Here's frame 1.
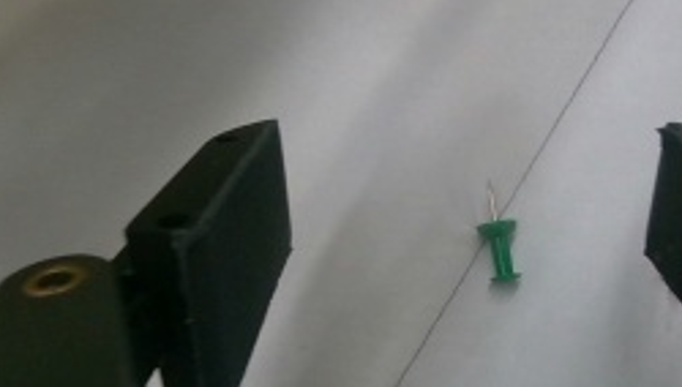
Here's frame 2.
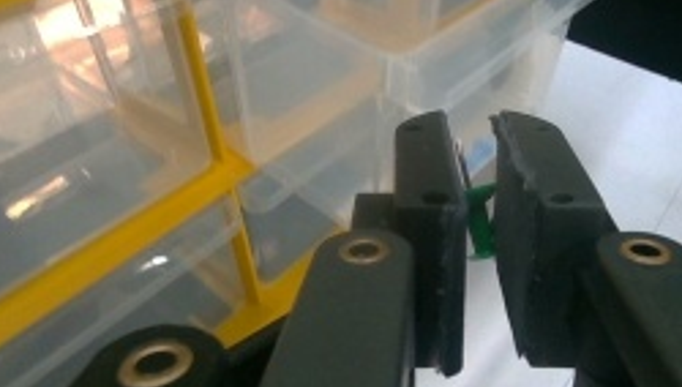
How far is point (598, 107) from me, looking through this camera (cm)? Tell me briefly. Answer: Roughly 46.4 cm from the viewpoint.
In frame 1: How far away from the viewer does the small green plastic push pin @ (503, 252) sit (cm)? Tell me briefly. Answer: About 12.7 cm.
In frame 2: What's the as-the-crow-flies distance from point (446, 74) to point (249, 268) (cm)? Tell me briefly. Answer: Best guess: 15.7 cm.
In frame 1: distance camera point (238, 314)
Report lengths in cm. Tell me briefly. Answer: It's about 8.9 cm away.
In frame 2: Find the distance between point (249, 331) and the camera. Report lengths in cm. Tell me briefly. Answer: Estimated at 29.5 cm.
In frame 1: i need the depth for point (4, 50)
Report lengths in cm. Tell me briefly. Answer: The camera is 15.4 cm from point (4, 50).
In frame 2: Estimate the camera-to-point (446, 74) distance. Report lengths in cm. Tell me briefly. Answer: Its depth is about 16.0 cm.
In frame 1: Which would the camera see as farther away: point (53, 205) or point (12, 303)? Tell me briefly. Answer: That's point (53, 205).
